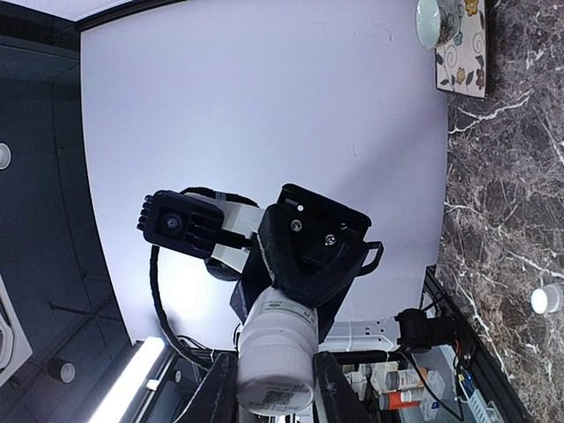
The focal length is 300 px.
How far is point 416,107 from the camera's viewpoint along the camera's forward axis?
0.62 m

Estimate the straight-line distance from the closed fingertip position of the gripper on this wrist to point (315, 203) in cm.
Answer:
11.8

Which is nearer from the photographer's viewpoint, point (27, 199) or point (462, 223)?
point (462, 223)

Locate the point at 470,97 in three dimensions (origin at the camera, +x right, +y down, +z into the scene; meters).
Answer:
(0.360, -0.210, 0.445)

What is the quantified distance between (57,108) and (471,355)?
352.3cm

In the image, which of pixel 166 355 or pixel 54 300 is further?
pixel 54 300

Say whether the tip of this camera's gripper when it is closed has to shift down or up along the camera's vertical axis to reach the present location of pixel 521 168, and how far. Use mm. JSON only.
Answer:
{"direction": "up", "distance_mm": 116}

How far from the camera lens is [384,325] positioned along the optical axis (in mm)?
518

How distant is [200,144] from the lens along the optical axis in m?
0.69

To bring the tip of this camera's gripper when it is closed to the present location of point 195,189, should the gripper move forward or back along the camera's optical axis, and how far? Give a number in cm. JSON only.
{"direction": "forward", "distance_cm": 12.5}

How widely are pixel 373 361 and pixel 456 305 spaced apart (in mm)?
369

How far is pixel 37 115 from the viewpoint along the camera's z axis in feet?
7.09

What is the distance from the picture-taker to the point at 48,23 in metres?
1.78

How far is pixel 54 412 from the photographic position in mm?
1889

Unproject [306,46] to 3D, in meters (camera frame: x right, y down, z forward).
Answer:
(0.074, -0.376, 0.612)

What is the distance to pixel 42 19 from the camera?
1684 mm

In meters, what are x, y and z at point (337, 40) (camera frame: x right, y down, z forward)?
(0.145, -0.392, 0.602)

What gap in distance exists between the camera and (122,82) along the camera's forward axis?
26.11 inches

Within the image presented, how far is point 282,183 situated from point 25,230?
2616mm

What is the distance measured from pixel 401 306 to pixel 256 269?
72.9cm

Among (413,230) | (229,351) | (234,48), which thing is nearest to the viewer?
(234,48)

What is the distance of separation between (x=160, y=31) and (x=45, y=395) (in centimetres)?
305.7

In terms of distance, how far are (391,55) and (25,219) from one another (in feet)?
9.56

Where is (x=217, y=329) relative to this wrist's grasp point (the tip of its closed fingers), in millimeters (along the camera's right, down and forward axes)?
(-168, 297, 751)

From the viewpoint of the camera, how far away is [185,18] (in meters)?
0.61

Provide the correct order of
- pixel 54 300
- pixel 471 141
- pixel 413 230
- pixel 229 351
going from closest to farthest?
pixel 471 141 < pixel 413 230 < pixel 229 351 < pixel 54 300

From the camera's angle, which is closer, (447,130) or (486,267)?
(486,267)
